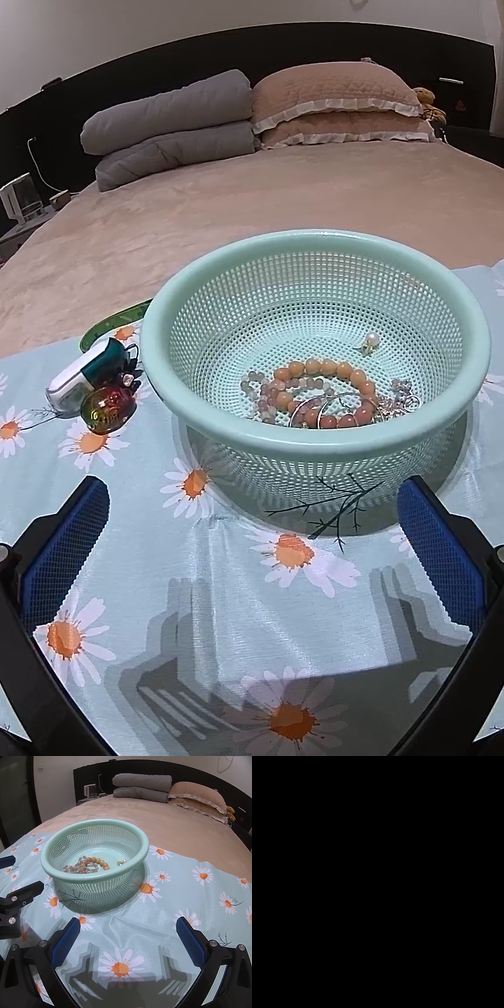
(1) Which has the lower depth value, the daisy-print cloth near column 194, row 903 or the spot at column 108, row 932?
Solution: the spot at column 108, row 932
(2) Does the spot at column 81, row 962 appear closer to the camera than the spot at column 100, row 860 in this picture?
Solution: yes
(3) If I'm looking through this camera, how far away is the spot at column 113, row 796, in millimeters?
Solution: 1090 mm
